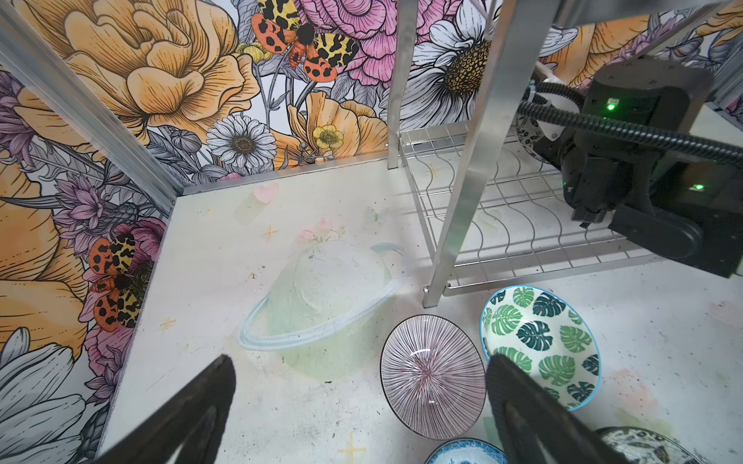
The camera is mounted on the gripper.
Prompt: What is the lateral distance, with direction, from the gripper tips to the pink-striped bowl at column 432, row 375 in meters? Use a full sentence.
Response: The side offset from the fingertips to the pink-striped bowl works out to 0.089 m right.

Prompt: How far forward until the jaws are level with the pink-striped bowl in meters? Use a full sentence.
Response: The remaining forward travel before the fingers are even with the pink-striped bowl is 0.147 m.

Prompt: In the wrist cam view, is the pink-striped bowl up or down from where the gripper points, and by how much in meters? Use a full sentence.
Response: The up/down offset of the pink-striped bowl from the tool axis, in the gripper frame, is 0.214 m down.

